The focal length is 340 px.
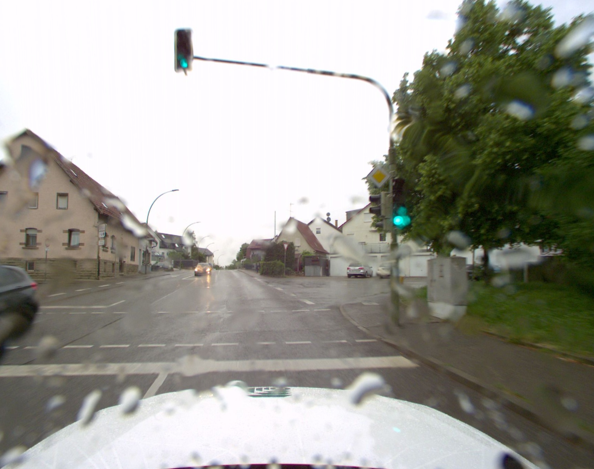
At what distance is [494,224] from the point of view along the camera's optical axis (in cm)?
1052

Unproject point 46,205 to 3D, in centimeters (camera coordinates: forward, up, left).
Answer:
(2447, 232, 1965)

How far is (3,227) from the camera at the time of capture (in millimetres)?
23579

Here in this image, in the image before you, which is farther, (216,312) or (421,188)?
(421,188)

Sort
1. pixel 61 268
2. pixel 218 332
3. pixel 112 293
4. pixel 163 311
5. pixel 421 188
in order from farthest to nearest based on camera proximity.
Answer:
pixel 61 268 > pixel 112 293 > pixel 421 188 > pixel 163 311 > pixel 218 332

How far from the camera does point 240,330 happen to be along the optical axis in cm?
732

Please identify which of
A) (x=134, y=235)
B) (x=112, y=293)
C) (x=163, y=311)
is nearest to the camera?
(x=163, y=311)

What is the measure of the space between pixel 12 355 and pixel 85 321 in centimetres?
310

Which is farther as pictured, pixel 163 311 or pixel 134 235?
pixel 134 235

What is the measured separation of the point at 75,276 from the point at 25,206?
669cm

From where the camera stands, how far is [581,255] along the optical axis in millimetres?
7562

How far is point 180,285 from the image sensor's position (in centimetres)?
2115

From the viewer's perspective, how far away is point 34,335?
652cm

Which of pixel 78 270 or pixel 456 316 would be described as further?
pixel 78 270

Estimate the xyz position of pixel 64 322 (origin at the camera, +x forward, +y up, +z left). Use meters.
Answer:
(7.92, -2.25, 6.03)

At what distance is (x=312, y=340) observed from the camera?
6.48 metres

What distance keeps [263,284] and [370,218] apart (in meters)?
25.7

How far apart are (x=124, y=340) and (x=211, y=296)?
26.9 ft

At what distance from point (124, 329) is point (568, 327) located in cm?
835

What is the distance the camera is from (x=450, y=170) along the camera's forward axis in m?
10.8

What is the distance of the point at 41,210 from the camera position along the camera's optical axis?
24326 mm

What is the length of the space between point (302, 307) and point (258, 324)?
3293 millimetres

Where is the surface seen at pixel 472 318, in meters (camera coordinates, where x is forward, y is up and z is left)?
(7.76, -1.84, -3.79)
